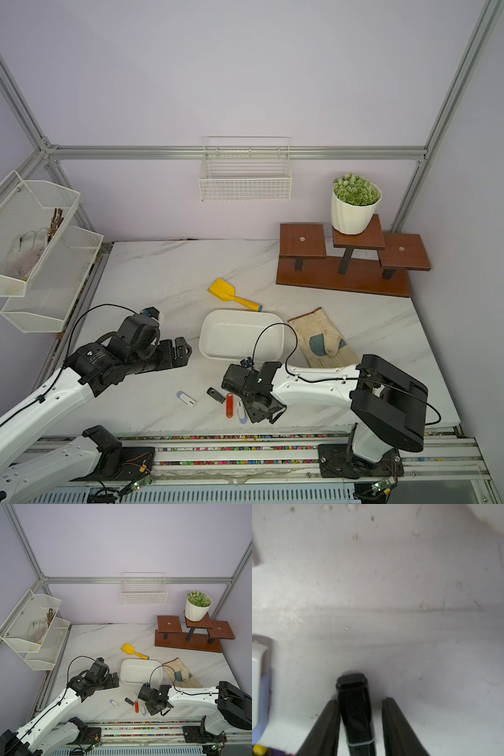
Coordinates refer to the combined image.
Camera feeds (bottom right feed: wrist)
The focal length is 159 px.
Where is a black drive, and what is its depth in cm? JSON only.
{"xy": [356, 714], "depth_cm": 8.6}
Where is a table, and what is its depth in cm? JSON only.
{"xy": [430, 601], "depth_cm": 8.1}
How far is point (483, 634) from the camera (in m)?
0.09
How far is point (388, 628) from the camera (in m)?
0.08
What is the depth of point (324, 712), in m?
0.08
